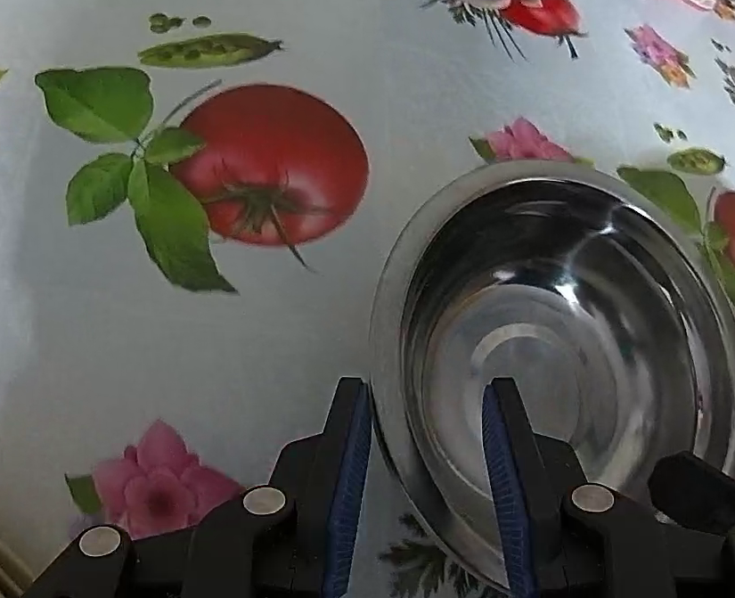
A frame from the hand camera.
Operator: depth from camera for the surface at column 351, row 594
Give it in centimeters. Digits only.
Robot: 13.6
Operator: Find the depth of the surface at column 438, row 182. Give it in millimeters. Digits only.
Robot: 194
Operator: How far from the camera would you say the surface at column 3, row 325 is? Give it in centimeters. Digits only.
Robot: 13.6
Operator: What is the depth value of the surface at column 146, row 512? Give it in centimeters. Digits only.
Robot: 13.1
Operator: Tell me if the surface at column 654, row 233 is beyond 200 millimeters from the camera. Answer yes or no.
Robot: no
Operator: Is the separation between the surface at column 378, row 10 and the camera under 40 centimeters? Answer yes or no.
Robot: yes
